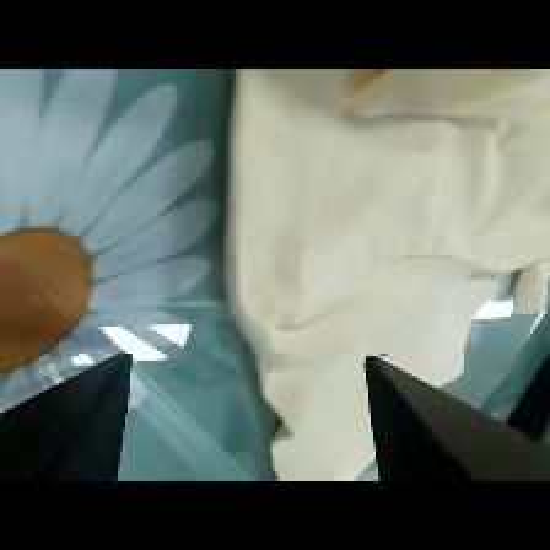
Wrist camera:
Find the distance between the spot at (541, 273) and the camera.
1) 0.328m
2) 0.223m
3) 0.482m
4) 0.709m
3
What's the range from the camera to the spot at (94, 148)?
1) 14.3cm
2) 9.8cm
1
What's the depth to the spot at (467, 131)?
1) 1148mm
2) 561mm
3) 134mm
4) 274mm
4
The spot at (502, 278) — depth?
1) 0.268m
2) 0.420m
2
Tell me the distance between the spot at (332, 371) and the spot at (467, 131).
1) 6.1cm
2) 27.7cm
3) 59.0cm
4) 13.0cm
4
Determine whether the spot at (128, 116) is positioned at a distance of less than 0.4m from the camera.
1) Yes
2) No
1
